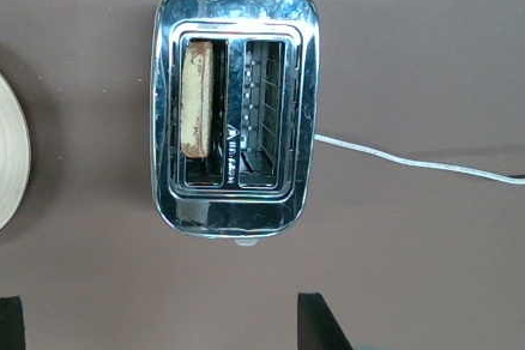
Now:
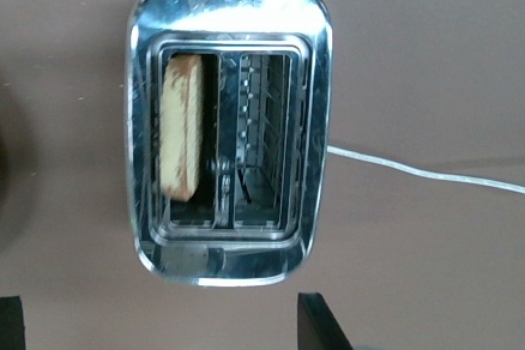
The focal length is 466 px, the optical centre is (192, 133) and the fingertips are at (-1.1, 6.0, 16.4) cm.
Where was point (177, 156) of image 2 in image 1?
[194, 117]
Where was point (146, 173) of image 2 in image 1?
[167, 138]
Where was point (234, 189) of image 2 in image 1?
[239, 159]
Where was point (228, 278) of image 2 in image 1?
[233, 230]
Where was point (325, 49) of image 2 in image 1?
[313, 37]
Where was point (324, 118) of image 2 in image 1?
[313, 93]
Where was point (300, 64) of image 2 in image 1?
[293, 49]
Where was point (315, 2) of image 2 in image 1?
[306, 0]
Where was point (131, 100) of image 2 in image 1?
[156, 76]
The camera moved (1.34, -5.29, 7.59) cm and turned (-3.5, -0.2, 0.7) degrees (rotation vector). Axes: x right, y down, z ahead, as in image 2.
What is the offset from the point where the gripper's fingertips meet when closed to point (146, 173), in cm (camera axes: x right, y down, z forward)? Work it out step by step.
Same point in image 1: (167, 138)
Lens distortion: small
Corrected for the turn = (167, 138) rotated by (3.5, 0.2, -0.7) degrees = (168, 110)
Shift in y = 110 - 173 = -63 px
Pixels from centre = 110 - 133 = -23 px
Depth = (focal length · move down - pixels from centre · move ahead) / shift = (466 · (-5.29) - (-23) · 7.59) / (-63) = (-2465.14 - (-174.57)) / (-63) = -2290.57 / (-63) = 36.4 cm
Right of the camera = (x - centre x) · depth / focal length = (146 - 192) · 36.4 / 466 = -3.6 cm
Down from the camera = (y - centre y) · depth / focal length = (173 - 133) · 36.4 / 466 = 3.1 cm
Offset = (right, down, depth) - fingertips = (-3.6, 3.1, 36.4) - (-1.1, 6.0, 16.4) = (-2.5, -2.9, 20.0) cm
If I closed now, would that point be between the fingertips? no
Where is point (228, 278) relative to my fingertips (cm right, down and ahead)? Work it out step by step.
Same point in image 1: (233, 230)
Lens distortion: small
Corrected for the turn = (233, 230) rotated by (3.5, 0.2, -0.7) degrees = (235, 200)
Shift in y = 200 - 278 = -78 px
Pixels from centre = 200 - 133 = 67 px
Depth = (focal length · move down - pixels from centre · move ahead) / shift = (466 · (-5.29) - 67 · 7.59) / (-78) = (-2465.14 - 508.53) / (-78) = -2973.67 / (-78) = 38.1 cm
Right of the camera = (x - centre x) · depth / focal length = (228 - 192) · 38.1 / 466 = 2.9 cm
Down from the camera = (y - centre y) · depth / focal length = (278 - 133) · 38.1 / 466 = 11.9 cm
Offset = (right, down, depth) - fingertips = (2.9, 11.9, 38.1) - (-1.1, 6.0, 16.4) = (4.0, 5.9, 21.7) cm
If I closed now, would that point be between the fingertips? no
